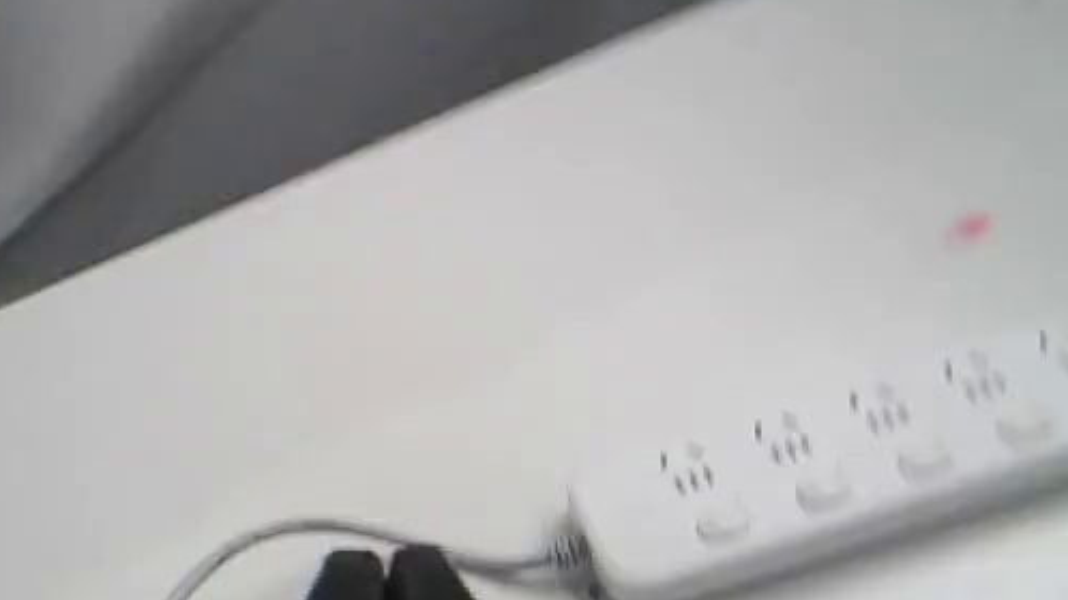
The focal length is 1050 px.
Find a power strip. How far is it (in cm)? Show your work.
Location: (925, 444)
Edge pixels: (810, 394), (859, 548)
Apparent size = sqrt((859 - 810)^2 + (548 - 394)^2) = 162 px
Actual size: about 6.6 cm
Distance from the camera = focal length * actual size / apparent size = 1050 * 6.6 / 162 = 42.8 cm
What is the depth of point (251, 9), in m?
0.88
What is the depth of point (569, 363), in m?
0.54
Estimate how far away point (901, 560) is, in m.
0.42
